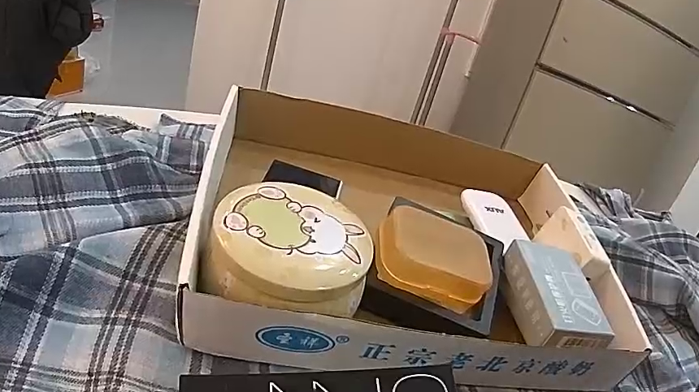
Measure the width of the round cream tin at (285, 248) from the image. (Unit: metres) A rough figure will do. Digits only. 0.07
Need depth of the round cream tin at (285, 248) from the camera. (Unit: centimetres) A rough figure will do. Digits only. 20
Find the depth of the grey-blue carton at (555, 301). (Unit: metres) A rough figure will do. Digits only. 0.23
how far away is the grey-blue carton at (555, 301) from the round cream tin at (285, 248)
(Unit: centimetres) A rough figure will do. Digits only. 14
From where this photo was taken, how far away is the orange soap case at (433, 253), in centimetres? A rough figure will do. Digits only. 23
